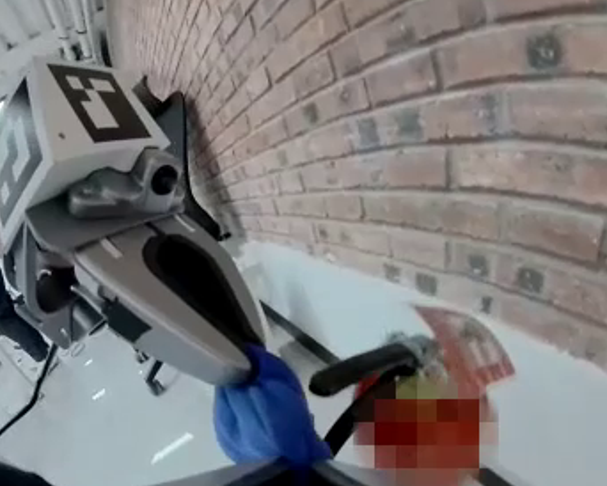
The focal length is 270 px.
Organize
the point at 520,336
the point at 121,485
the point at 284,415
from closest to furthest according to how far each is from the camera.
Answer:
the point at 284,415 < the point at 520,336 < the point at 121,485

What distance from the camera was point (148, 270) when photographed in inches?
4.78

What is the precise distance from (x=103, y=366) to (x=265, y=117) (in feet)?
5.077

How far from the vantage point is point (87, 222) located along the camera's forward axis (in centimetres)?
11.1

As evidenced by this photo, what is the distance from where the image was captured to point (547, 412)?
0.245m

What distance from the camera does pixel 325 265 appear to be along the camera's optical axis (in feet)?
2.285

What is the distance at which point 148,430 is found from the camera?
700mm

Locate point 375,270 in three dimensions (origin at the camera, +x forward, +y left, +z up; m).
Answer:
(0.541, -0.147, -0.052)

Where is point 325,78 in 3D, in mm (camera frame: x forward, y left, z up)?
(454, -36, 282)

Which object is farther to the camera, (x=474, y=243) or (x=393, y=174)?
(x=393, y=174)

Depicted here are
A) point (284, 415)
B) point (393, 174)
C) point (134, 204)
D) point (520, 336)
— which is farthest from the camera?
point (393, 174)

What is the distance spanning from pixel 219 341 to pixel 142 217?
3.32 inches

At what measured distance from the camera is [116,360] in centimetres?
123.2

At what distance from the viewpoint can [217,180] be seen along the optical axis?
1198 millimetres

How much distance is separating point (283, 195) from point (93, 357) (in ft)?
5.465

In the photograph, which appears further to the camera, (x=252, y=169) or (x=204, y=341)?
(x=252, y=169)

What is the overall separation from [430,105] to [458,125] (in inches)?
1.78

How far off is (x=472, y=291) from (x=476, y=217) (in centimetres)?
11.3

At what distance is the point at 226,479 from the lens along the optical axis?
0.211 ft

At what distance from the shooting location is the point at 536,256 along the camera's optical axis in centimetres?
26.2

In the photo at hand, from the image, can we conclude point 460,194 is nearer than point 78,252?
No

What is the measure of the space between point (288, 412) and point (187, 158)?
1128 mm

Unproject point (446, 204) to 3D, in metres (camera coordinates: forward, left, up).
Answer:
(0.356, -0.194, 0.060)
